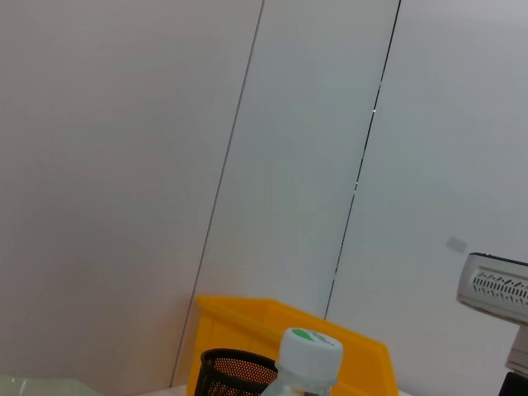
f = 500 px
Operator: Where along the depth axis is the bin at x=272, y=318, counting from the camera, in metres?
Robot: 0.687
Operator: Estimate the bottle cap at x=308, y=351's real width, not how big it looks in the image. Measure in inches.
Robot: 1.2
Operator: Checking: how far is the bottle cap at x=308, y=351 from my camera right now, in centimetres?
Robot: 24.5
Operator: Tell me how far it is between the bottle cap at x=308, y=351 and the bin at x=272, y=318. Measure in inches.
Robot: 17.7
